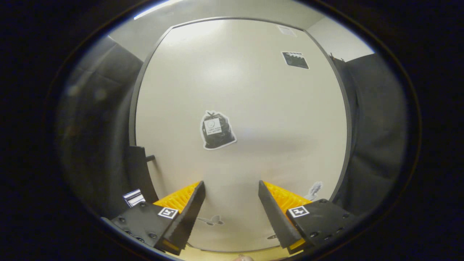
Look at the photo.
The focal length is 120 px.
Q1. The black bag near x=218, y=136: how wide?
A1. 1.2in

Q2. Report the depth value at the black bag near x=218, y=136.
A2. 4.9in

